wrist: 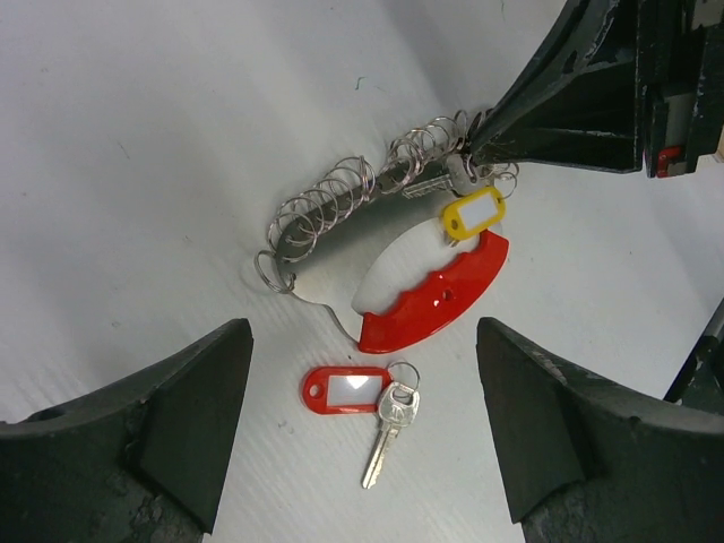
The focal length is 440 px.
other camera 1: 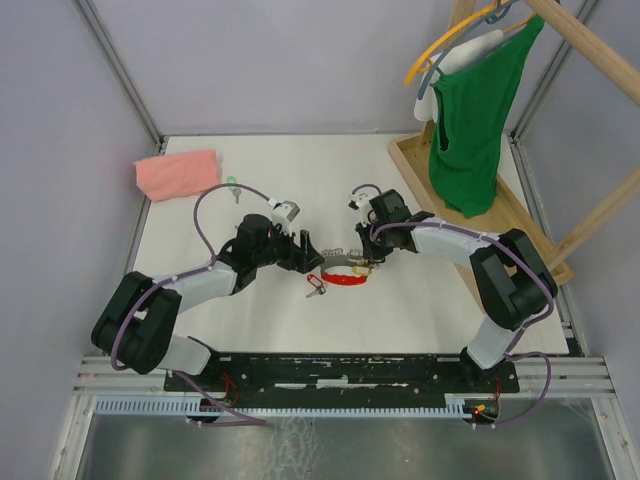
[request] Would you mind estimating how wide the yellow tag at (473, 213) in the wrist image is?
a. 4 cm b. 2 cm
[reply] b
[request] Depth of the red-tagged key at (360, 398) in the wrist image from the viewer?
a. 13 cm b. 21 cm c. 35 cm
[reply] b
